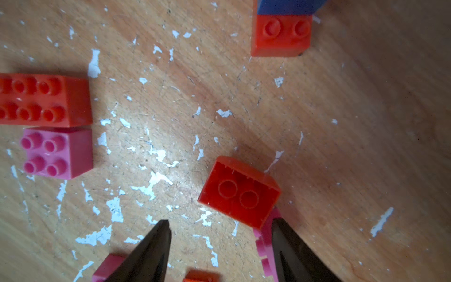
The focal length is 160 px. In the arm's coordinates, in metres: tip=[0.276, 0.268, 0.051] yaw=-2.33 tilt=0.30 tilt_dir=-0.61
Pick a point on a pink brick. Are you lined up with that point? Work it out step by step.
Pink brick: at (58, 149)
Spot straight below the gripper: (222, 212)
Offset right in the image ≈ -0.111 m
Offset up in the image ≈ 0.040 m
Image right, in the arm's axes = (cos(yaw), sin(yaw)) = (cos(-2.33), sin(-2.33)) = (-0.688, -0.725)
Image up, in the arm's axes = (-sin(yaw), cos(yaw)) = (0.725, -0.688)
Move = offset right · image right + offset up · image up = -0.111 · (-0.688, -0.725) + 0.040 · (0.725, -0.688) = (0.105, 0.053) m
Target = tip + move = (0.276, 0.268) + (0.105, 0.053) = (0.381, 0.321) m
Distance to move = √(0.105² + 0.053²) = 0.118 m
Lined up (within 0.02 m)? 0.118 ≥ 0.02, so no
